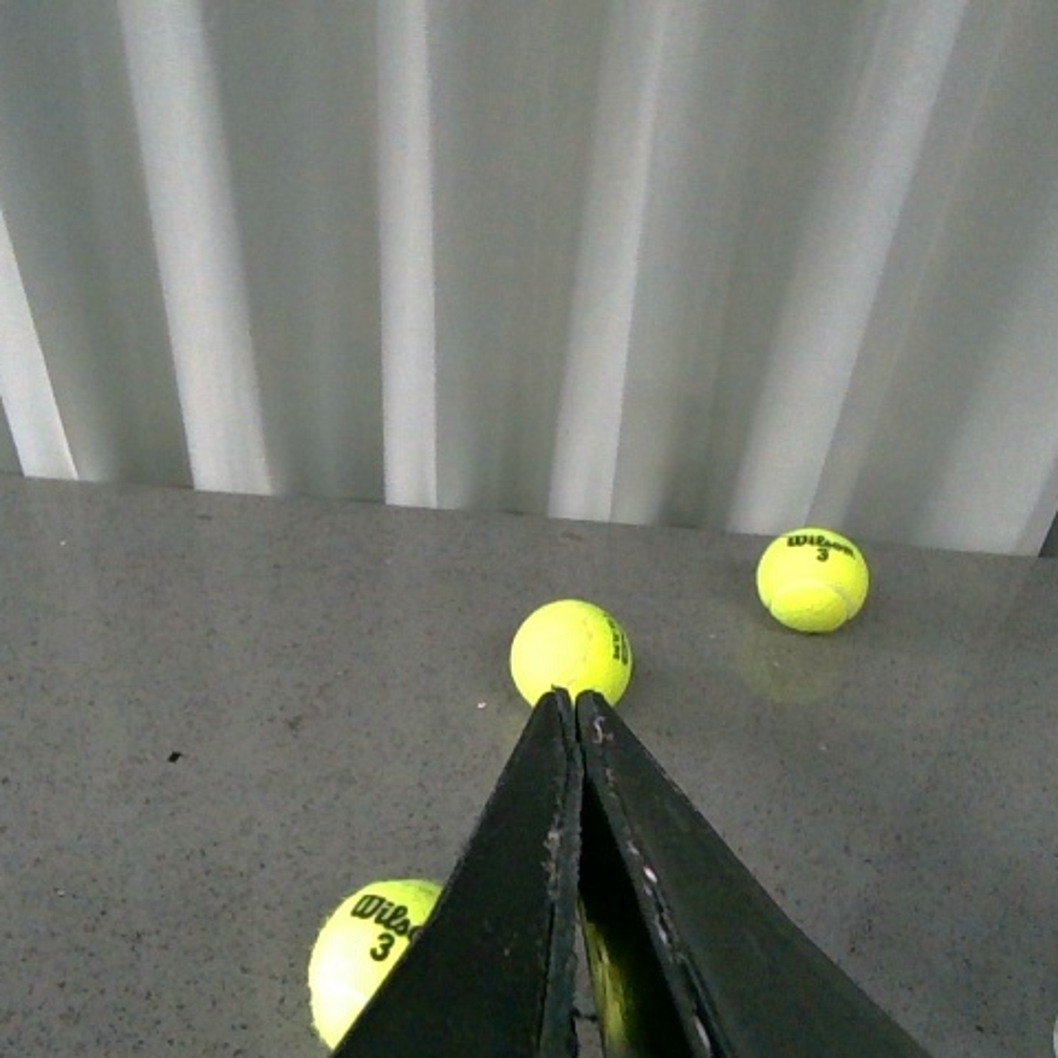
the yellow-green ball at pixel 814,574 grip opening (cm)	7
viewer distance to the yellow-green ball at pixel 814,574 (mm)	551
